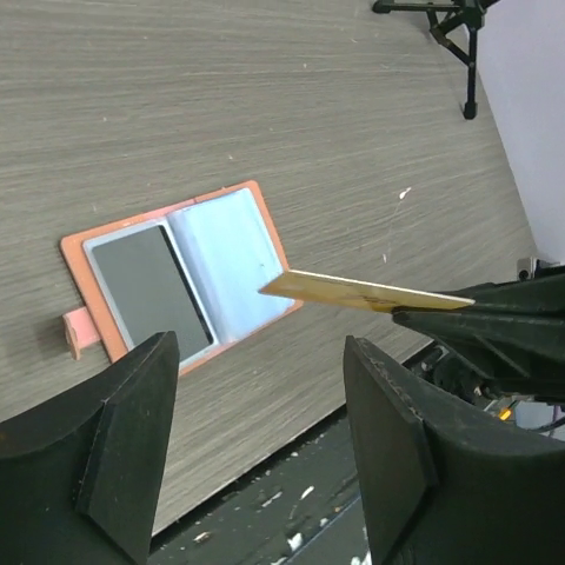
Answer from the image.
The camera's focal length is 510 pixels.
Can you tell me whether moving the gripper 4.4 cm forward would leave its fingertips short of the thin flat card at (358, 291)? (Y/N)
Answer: Y
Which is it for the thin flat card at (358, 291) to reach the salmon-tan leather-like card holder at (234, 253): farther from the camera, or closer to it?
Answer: farther
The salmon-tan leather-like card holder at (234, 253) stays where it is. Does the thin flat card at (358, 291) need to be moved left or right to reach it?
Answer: left
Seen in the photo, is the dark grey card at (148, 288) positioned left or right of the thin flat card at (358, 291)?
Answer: left
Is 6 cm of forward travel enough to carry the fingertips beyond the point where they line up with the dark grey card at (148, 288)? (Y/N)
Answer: N
